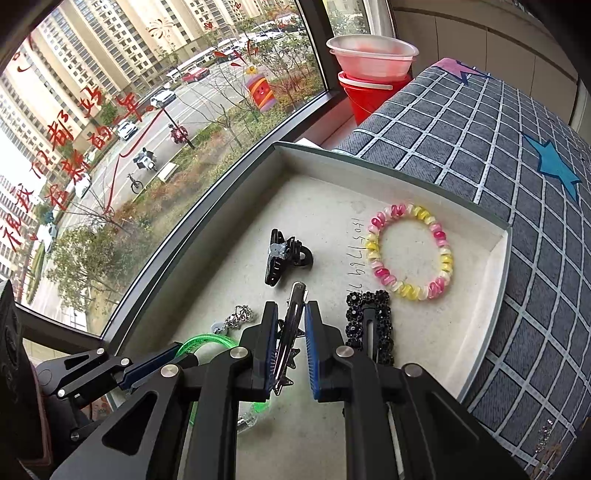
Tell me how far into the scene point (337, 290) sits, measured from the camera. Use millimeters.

Approximately 147 millimeters.

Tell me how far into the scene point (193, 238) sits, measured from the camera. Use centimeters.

Depth: 17.1 centimeters.

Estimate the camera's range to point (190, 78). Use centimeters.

That's 53.7 centimeters.

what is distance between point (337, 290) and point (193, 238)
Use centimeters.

Around 11.7 centimeters.

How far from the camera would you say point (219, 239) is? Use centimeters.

18.9 centimeters from the camera.

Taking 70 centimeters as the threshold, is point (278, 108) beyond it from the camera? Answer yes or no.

Yes.

